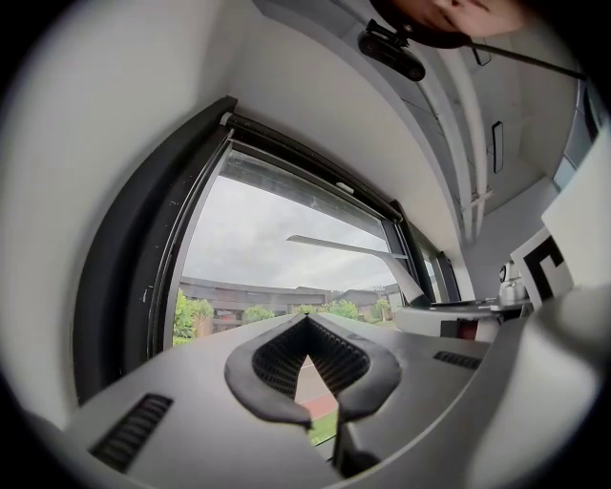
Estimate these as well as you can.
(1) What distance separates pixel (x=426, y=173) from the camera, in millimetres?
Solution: Close to 545 mm.
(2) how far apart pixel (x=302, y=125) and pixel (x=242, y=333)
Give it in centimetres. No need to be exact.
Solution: About 55 cm apart.
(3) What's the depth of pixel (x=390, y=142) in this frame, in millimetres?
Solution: Pixel (x=390, y=142) sits about 437 mm away.
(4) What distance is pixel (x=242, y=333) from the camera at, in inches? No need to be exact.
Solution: Roughly 3 in.
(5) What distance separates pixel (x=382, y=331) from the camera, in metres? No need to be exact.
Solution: About 0.07 m from the camera.
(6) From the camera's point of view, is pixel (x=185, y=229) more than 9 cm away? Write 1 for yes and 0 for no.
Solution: 1
